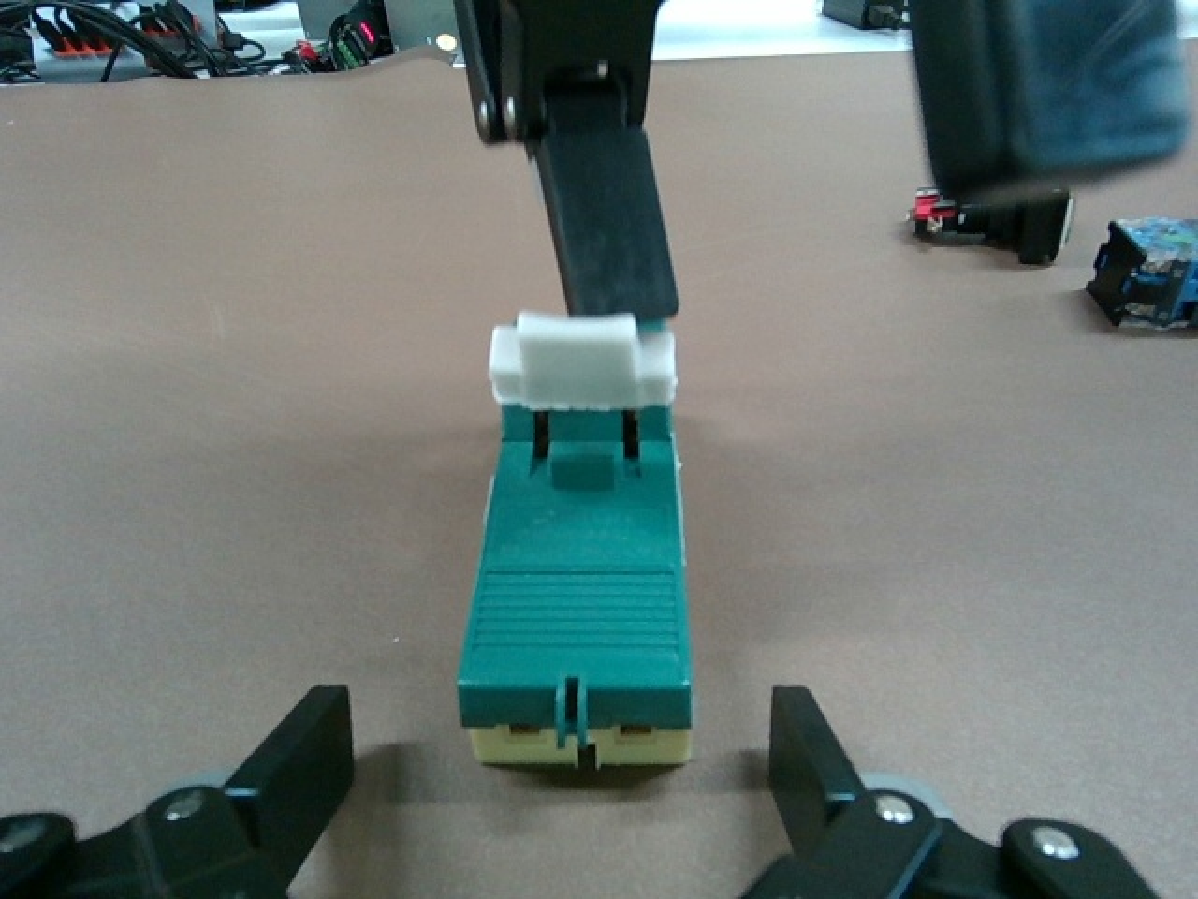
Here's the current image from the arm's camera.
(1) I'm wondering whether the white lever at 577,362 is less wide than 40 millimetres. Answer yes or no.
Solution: Yes.
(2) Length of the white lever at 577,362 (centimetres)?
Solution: My estimate is 4.2 centimetres.
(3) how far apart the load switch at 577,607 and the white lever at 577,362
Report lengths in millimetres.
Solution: Estimated: 52 millimetres.
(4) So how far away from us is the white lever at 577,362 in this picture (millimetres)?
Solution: The white lever at 577,362 sits about 157 millimetres away.
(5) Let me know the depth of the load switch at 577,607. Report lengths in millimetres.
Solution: Roughly 145 millimetres.
